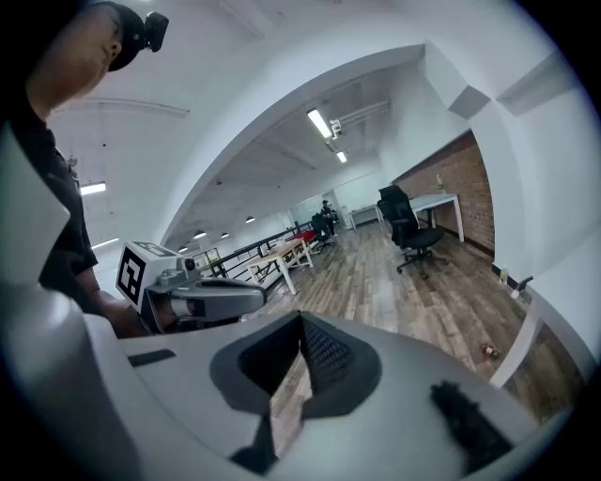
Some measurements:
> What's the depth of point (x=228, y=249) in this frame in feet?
15.7ft
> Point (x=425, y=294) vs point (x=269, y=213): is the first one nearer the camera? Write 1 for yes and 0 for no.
1
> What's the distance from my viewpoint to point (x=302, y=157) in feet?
13.9ft
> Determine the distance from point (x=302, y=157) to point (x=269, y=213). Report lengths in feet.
7.3ft
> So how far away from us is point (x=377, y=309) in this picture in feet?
4.2ft
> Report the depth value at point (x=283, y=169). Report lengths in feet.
14.7ft
